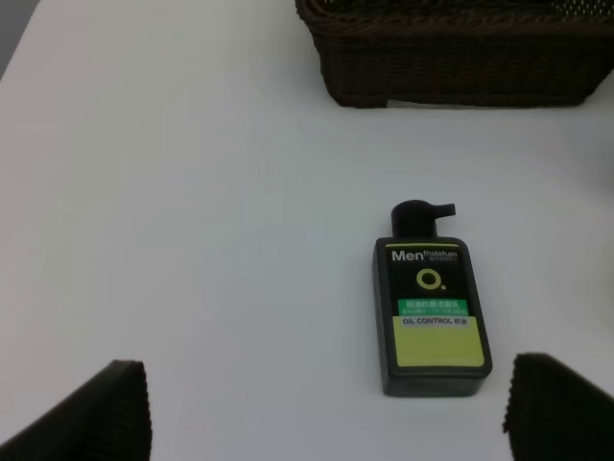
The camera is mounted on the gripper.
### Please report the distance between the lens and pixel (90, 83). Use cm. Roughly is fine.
56 centimetres

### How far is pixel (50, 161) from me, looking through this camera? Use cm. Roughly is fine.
50 centimetres

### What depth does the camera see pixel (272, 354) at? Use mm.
402 millimetres

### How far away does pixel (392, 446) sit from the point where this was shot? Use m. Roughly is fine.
0.37 metres

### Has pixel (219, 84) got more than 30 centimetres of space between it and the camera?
yes

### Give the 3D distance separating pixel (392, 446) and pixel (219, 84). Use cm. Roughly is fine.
36 centimetres

